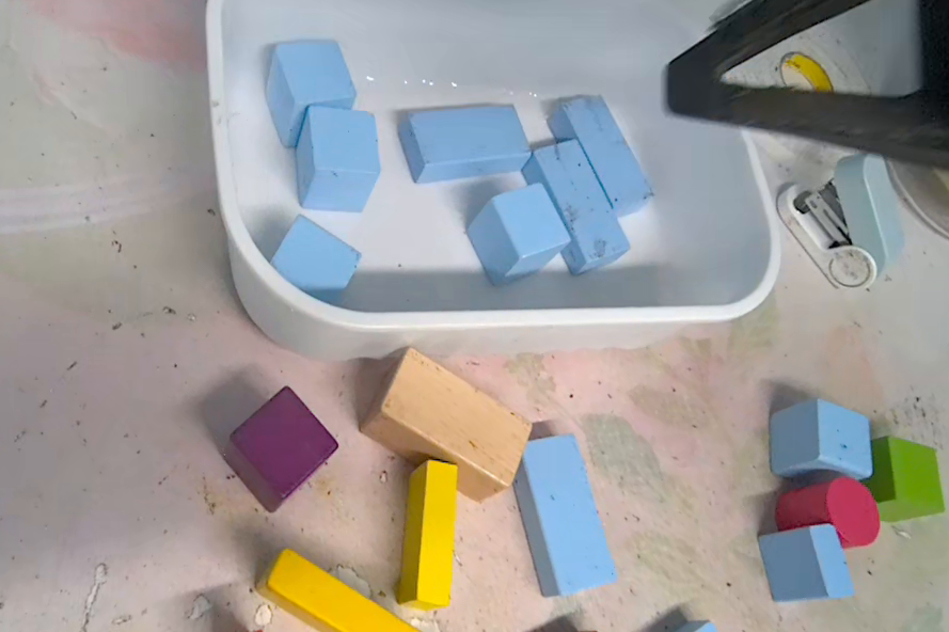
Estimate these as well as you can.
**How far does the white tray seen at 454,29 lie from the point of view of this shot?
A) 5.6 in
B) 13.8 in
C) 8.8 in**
B

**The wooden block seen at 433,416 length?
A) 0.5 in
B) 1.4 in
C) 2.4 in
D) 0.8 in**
C

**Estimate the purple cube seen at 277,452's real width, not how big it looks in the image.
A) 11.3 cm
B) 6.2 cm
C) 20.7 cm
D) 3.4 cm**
D

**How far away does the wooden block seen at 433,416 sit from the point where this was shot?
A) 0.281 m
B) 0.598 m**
A

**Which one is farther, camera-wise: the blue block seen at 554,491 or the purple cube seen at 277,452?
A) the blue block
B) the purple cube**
A

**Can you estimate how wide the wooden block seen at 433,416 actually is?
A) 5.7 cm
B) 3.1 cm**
B

